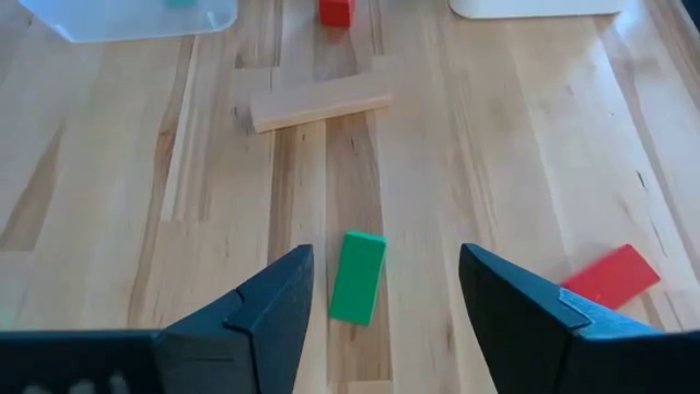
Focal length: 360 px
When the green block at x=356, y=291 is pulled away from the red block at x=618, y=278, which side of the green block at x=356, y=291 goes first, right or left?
Left

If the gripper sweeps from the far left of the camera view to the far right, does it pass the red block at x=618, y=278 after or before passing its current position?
After

